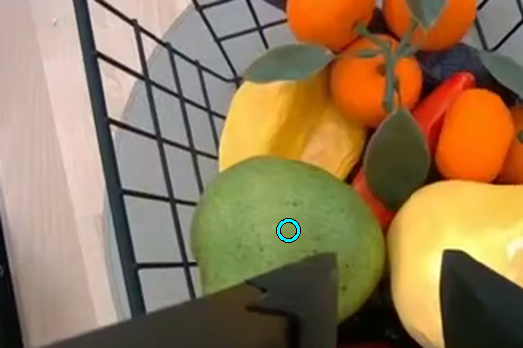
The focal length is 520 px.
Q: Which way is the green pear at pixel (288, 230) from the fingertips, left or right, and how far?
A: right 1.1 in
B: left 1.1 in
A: B
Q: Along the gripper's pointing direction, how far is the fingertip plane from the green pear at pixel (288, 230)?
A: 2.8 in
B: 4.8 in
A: A
